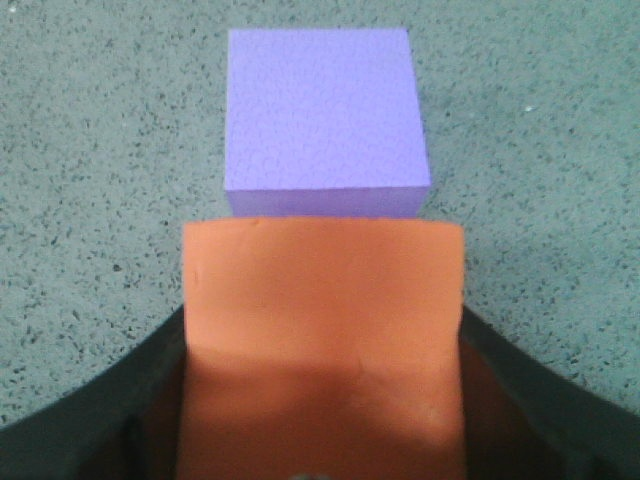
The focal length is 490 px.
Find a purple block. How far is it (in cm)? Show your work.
Location: (325, 139)
Edge pixels: (226, 123), (420, 123)
Span in pixels = 420 - 226 = 194 px
Real span: about 5.9 cm
Depth = focal length * real span / span in pixels = 490 * 5.9 / 194 = 14.9 cm
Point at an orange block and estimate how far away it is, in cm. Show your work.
Location: (323, 320)
Edge pixels: (188, 348), (457, 348)
Span in pixels = 457 - 188 = 269 px
Real span: about 5.3 cm
Depth = focal length * real span / span in pixels = 490 * 5.3 / 269 = 9.7 cm
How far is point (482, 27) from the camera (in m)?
0.25
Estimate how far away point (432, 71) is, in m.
0.23
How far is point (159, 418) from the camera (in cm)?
8.1
